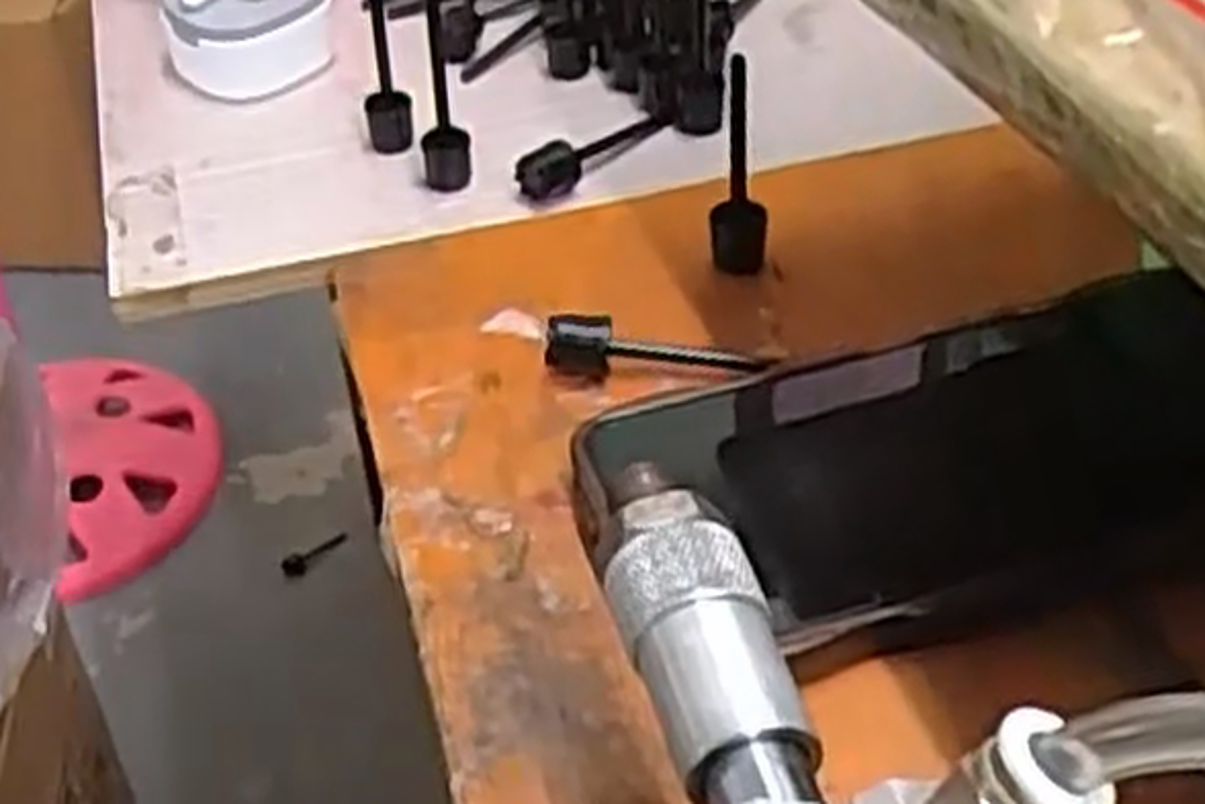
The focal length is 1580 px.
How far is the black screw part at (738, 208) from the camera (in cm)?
41.0
